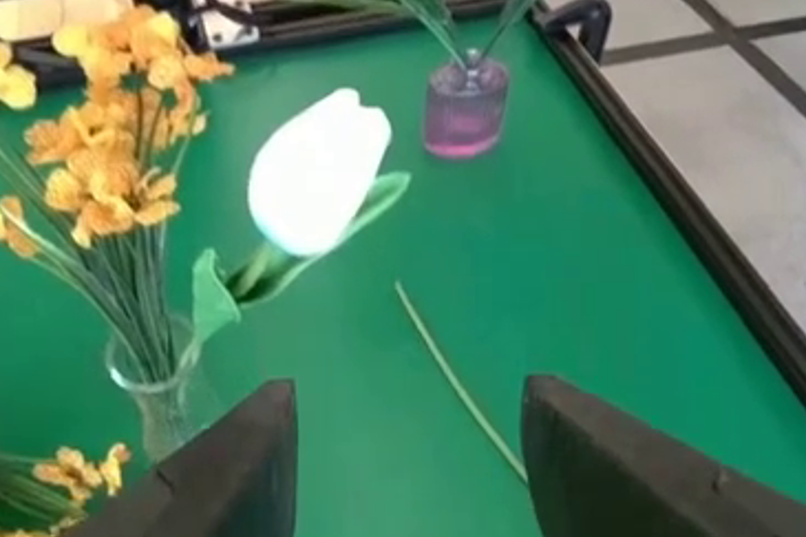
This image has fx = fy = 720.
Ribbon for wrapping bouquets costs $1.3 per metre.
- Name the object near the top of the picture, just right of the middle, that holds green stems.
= A small purple-pink vase
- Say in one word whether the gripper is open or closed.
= Open
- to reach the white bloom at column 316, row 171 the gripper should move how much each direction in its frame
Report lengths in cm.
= 1.4 left, 1.9 up, 9.5 forward
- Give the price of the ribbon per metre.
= $1.3 per metre
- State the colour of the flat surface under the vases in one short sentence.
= The surface is green.
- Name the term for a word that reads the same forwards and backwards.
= A palindrome
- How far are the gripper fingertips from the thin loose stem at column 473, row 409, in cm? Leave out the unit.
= 38.1
